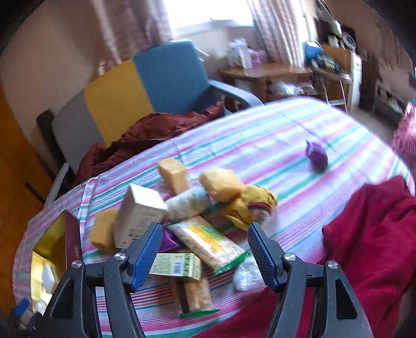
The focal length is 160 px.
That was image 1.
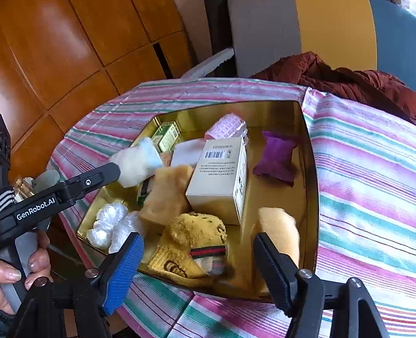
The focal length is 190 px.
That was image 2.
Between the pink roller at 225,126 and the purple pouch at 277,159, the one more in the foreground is the purple pouch.
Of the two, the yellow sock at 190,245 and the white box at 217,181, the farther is the white box.
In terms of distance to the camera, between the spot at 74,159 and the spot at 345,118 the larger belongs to the spot at 74,159.
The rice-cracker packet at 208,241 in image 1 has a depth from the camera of 0.203 metres.
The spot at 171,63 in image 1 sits 0.751 metres from the camera.
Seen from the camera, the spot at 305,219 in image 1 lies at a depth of 0.208 metres.
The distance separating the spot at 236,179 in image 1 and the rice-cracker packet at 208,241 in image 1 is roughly 0.115 metres.
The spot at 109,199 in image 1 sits 0.368 metres from the camera.
